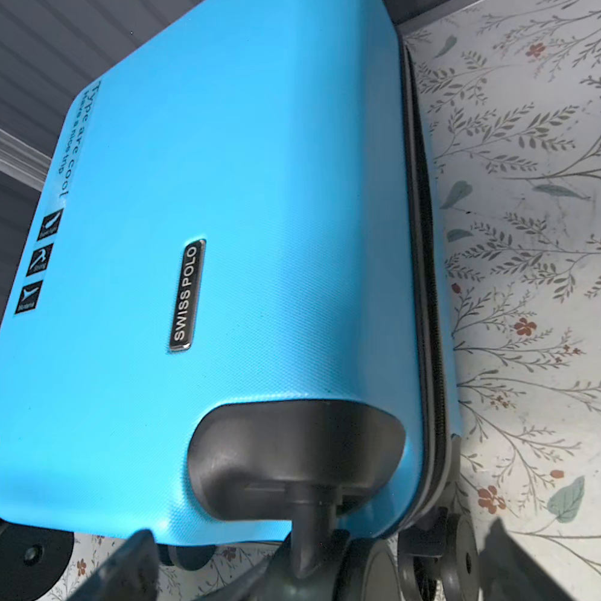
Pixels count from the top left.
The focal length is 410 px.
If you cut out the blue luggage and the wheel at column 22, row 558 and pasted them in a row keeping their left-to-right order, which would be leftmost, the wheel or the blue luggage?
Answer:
the wheel
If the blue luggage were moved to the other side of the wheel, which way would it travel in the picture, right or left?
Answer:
left
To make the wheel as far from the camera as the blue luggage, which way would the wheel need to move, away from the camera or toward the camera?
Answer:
toward the camera
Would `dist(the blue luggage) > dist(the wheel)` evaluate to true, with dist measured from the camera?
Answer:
no
